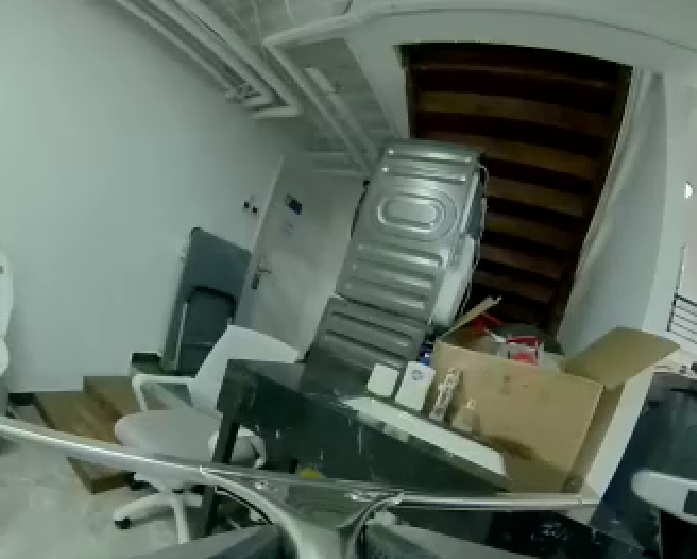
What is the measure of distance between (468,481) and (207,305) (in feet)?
7.916

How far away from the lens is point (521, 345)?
1.068 m

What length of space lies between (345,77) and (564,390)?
8.672 ft

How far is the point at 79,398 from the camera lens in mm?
1614

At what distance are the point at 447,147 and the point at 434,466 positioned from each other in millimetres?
1458

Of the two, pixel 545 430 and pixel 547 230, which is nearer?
pixel 545 430

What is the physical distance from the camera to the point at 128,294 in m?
2.016

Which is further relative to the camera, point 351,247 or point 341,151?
point 341,151

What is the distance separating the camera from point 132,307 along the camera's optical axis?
2052 millimetres

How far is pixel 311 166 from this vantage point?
3678mm

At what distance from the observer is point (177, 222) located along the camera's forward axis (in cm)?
231.8

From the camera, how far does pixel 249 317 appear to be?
10.492 ft

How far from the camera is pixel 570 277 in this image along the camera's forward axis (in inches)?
100.04

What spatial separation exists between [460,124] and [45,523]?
319.1 centimetres

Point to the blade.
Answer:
(171,464)

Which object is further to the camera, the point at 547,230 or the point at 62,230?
the point at 547,230

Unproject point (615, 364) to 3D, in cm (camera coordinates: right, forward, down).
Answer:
(98.1, 97.9, 24.5)

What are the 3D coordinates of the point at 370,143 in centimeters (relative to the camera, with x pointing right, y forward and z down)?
(21.7, 311.1, -129.6)
